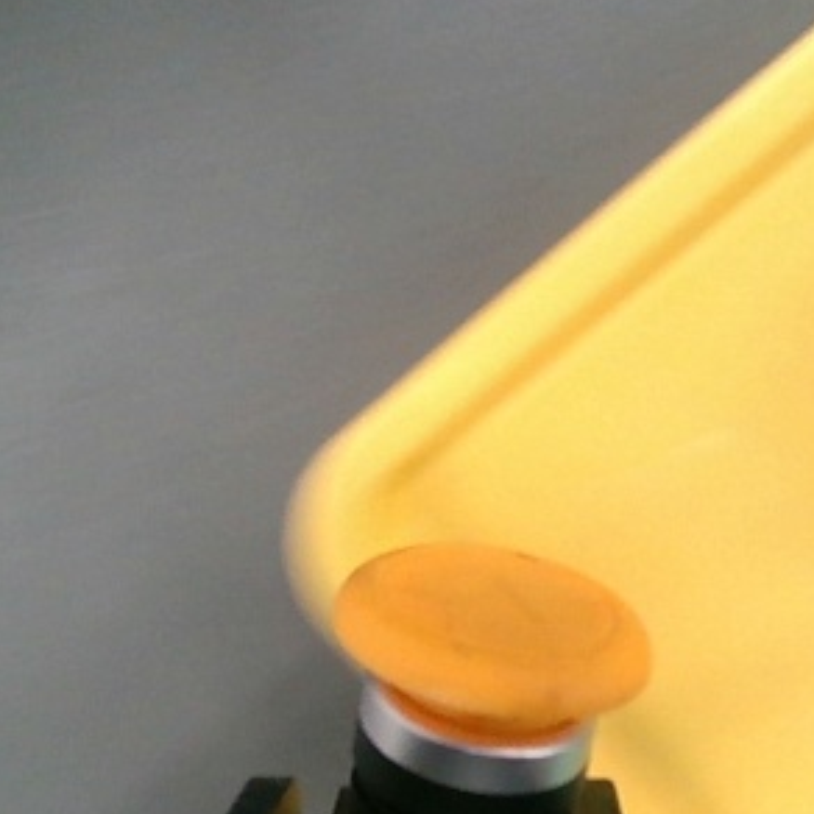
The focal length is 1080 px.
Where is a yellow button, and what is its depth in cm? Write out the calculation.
Location: (503, 642)
Edges: (340, 588), (639, 688)
Span in the image = sqrt((639 - 340)^2 + (688 - 588)^2) = 315 px
Physical span ≈ 4.1 cm
Distance = focal length * physical span / span in the image = 1080 * 4.1 / 315 = 14.1 cm
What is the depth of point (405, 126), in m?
0.267
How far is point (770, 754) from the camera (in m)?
0.310
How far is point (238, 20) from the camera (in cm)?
26.1
